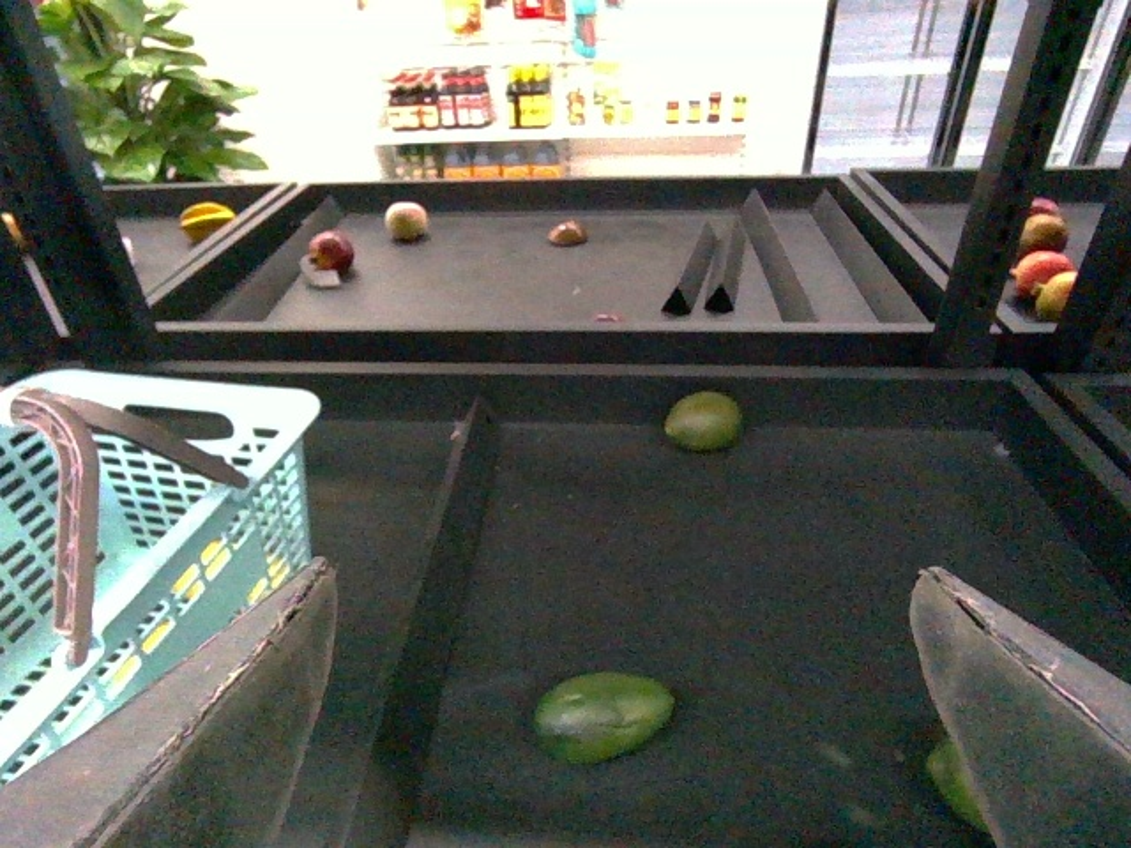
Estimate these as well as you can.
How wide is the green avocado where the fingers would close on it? 5.9 cm
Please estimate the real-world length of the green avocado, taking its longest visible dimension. 10.0 cm
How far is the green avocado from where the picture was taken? 49.6 cm
